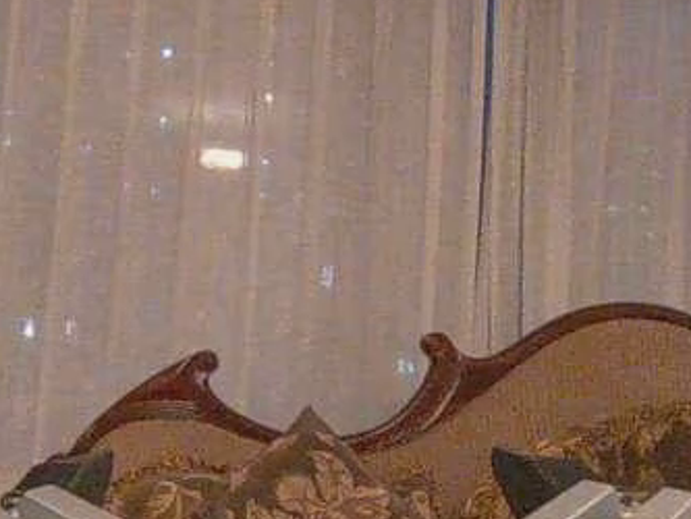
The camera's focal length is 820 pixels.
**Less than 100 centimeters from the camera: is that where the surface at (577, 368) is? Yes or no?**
No

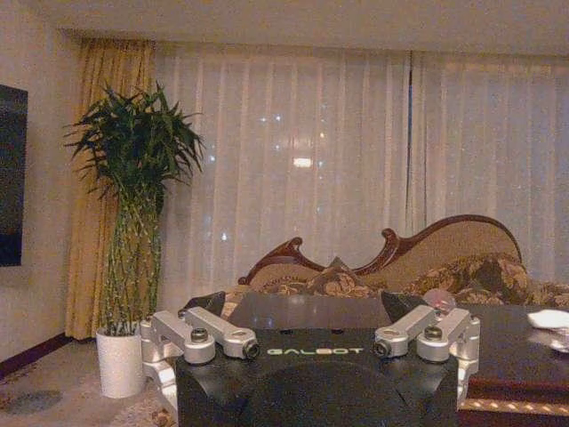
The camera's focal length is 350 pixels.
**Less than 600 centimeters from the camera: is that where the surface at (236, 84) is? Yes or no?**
Yes

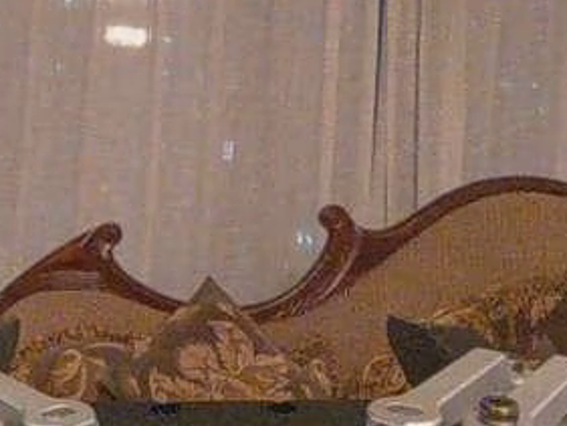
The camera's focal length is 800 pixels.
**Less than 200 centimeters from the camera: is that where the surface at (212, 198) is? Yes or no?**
No

